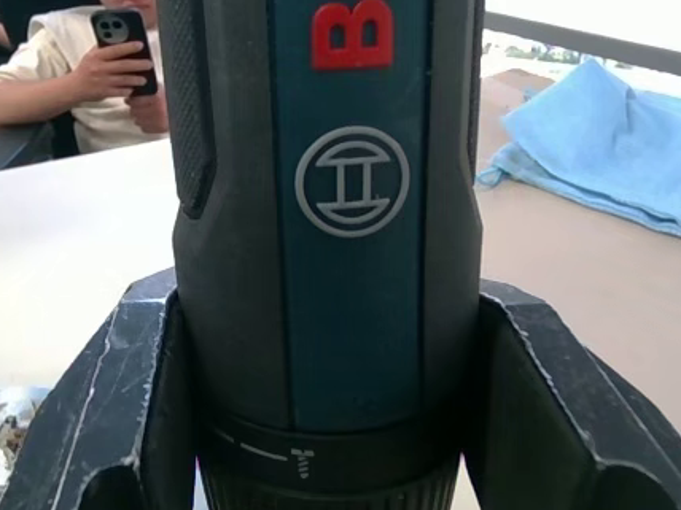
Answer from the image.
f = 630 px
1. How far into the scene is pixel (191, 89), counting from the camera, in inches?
Depth: 2.5 inches.
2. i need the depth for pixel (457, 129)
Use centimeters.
That's 6.5 centimeters.
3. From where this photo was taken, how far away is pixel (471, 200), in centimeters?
7.0 centimeters.
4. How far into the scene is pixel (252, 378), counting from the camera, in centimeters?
Looks like 7.2 centimeters.
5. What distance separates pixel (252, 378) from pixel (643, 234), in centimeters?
~46.7 centimeters
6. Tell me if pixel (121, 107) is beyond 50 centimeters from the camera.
yes
